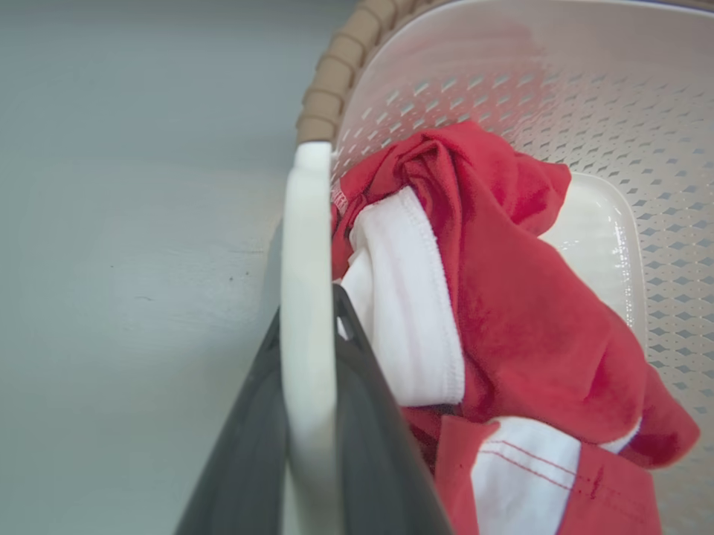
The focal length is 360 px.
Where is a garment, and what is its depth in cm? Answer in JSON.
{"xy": [557, 372], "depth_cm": 12.5}
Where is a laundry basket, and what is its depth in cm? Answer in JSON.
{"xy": [629, 90], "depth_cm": 16.4}
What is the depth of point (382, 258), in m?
0.142
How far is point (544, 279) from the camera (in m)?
0.127
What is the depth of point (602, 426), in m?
0.124
